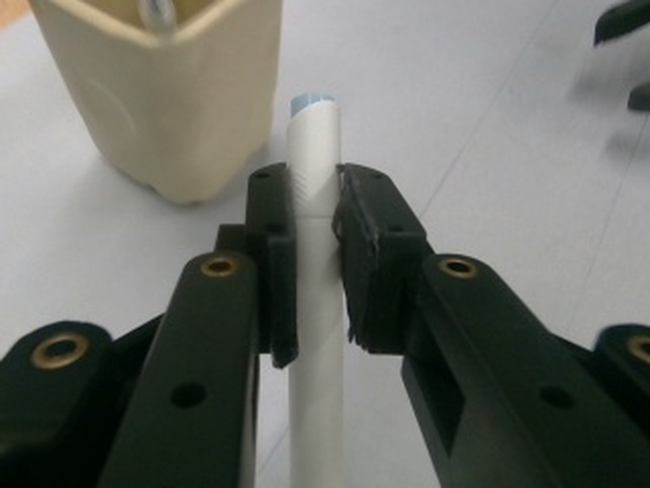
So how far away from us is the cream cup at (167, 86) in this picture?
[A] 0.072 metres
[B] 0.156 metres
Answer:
[B] 0.156 metres
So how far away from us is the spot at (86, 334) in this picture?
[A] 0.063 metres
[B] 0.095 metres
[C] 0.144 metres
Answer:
[A] 0.063 metres
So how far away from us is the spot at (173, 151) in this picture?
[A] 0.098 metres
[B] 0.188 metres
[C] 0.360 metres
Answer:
[B] 0.188 metres
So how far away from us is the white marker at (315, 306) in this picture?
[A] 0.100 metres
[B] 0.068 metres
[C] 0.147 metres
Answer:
[A] 0.100 metres
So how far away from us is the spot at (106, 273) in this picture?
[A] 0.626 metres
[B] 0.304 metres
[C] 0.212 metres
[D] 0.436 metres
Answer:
[C] 0.212 metres
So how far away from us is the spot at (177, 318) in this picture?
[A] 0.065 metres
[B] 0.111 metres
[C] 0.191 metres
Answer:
[A] 0.065 metres
